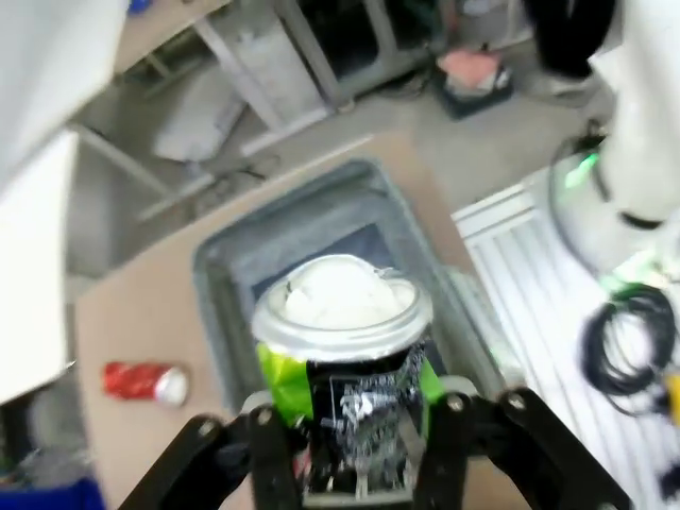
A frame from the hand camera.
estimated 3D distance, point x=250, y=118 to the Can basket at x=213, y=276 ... 153.6 centimeters
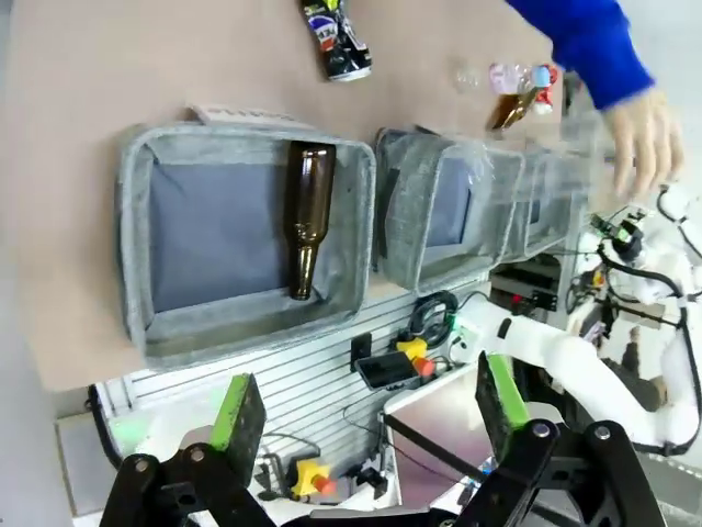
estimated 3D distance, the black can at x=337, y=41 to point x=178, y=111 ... 19.8 centimeters
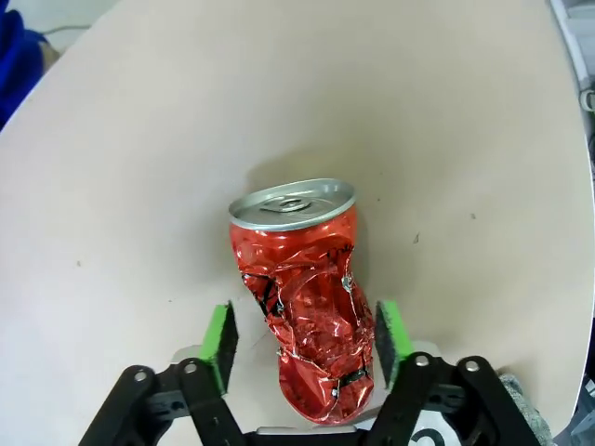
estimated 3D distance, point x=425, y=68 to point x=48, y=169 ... 20.3 centimeters
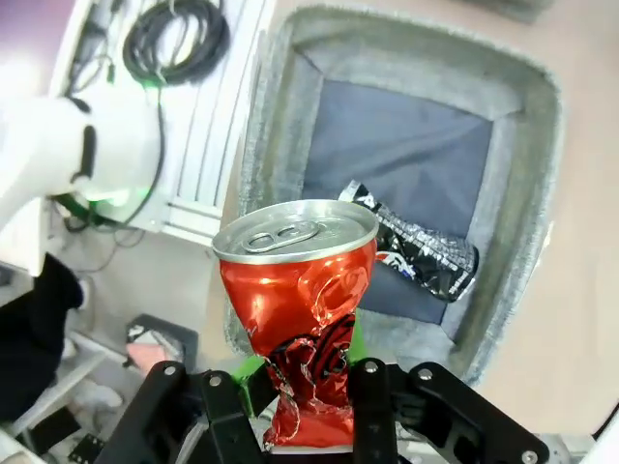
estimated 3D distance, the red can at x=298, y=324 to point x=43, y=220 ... 60.0 centimeters
